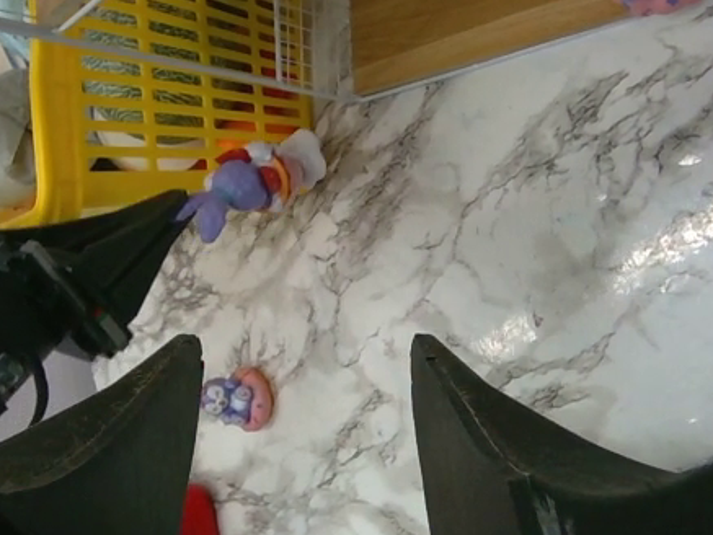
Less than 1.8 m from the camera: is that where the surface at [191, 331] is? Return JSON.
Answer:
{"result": true}
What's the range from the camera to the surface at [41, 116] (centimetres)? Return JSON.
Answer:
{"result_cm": 35.0}
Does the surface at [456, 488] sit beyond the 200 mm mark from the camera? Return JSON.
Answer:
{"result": false}
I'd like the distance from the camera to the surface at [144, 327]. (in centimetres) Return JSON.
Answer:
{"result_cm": 79.7}
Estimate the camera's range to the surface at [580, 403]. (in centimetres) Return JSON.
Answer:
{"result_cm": 39.2}
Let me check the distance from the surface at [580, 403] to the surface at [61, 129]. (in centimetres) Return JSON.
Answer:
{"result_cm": 34.5}
